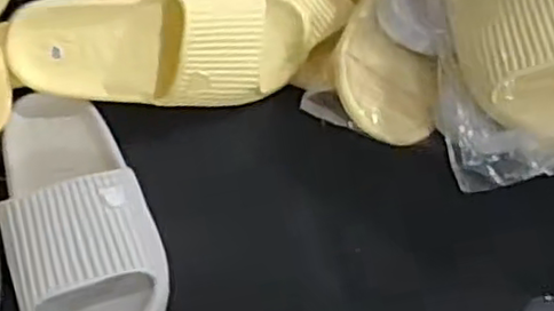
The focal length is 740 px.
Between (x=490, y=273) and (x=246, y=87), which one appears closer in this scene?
(x=490, y=273)

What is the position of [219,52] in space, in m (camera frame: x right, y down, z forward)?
(-0.050, -0.089, 0.644)

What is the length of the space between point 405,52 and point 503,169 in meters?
0.149

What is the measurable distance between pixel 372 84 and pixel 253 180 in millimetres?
129

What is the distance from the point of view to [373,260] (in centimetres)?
60.0

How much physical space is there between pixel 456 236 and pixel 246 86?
0.228m

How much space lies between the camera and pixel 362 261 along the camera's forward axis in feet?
1.980

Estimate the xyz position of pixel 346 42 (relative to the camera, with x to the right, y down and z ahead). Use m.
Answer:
(0.059, -0.096, 0.637)

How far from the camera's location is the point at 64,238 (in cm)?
54.6

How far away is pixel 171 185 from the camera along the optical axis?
635mm

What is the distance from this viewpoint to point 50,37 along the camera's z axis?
0.650 meters

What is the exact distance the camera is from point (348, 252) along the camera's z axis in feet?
1.998

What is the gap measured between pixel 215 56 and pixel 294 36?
0.085 meters

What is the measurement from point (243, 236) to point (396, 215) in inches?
5.16

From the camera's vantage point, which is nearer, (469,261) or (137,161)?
(469,261)

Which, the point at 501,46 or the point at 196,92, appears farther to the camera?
the point at 196,92

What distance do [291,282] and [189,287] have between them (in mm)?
86

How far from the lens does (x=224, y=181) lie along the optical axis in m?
0.637

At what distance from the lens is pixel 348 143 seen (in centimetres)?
61.7

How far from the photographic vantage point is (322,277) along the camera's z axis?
0.612m

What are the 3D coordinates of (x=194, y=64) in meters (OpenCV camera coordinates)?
(-0.071, -0.077, 0.638)
